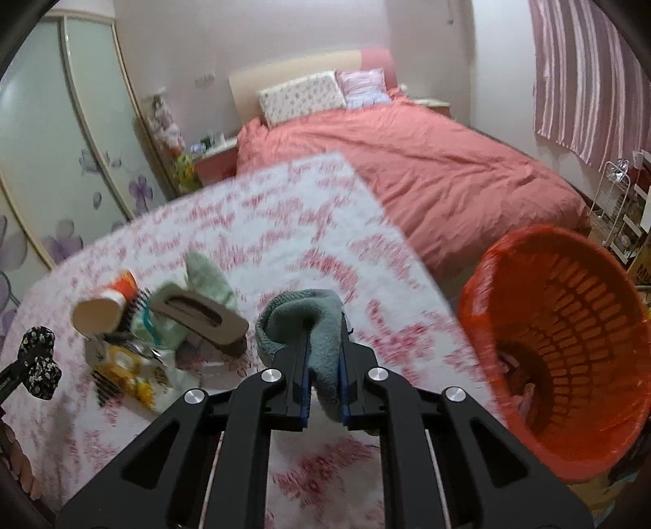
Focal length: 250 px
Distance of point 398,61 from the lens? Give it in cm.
177.5 centimeters

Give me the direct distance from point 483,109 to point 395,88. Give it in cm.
117.0 centimeters

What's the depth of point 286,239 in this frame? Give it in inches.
10.3 inches

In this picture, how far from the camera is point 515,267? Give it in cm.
21.7 centimeters

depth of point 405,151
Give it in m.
1.016 meters

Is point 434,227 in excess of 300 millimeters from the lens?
yes

